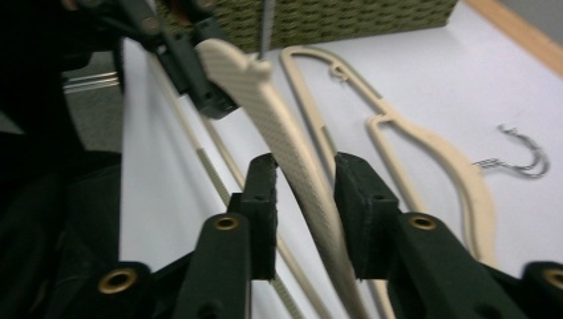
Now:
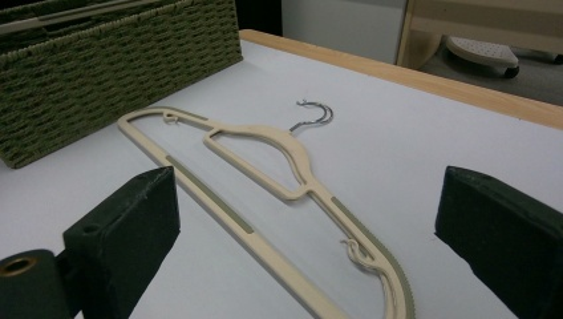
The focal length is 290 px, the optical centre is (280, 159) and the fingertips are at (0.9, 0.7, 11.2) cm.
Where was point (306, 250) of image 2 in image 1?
out of view
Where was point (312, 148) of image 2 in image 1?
[500, 206]
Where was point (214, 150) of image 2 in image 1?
[375, 144]
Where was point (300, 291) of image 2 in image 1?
out of view
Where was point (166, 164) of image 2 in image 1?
[320, 136]
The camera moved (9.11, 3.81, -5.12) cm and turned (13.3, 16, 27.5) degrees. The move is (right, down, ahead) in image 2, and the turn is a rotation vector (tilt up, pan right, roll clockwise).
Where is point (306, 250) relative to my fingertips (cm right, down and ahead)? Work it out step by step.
Match in image 1: out of view, so can't triangulate
Depth ≈ 23.8 cm
Right of the camera = (x − centre x) × depth ÷ focal length = (306 − 280) × 23.8 ÷ 290 = 2.1 cm
Down from the camera = (y − centre y) × depth ÷ focal length = (250 − 159) × 23.8 ÷ 290 = 7.5 cm
From the fingertips = (right, down, depth) − fingertips = (2.1, 7.5, 23.8) − (0.9, 0.7, 11.2) = (1.2, 6.8, 12.6) cm
If I closed now, would that point be between the fingertips? no
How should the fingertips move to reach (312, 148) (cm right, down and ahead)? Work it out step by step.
Match in image 1: (500, 206)
Lens distortion: small
With the camera's turn undone = (500, 206) rotated by (-13.3, -16, -27.5) degrees = (410, 185)
Disparity in x = 410 − 312 = 98 px
Pixels from centre = 410 − 280 = 130 px
Depth = (focal length × move right − pixels from centre × move ahead) ÷ disparity = (290 × 9.11 − 130 × (-5.12)) ÷ 98 = (2641.9 − (-665.6)) ÷ 98 = 3307.5 ÷ 98 = 33.8 cm
Right of the camera = (x − centre x) × depth ÷ focal length = (312 − 280) × 33.8 ÷ 290 = 3.7 cm
Down from the camera = (y − centre y) × depth ÷ focal length = (148 − 159) × 33.8 ÷ 290 = -1.3 cm
From the fingertips = (right, down, depth) − fingertips = (3.7, -1.3, 33.8) − (0.9, 0.7, 11.2) = (2.8, -2.0, 22.6) cm
If I closed now, would that point be between the fingertips? no
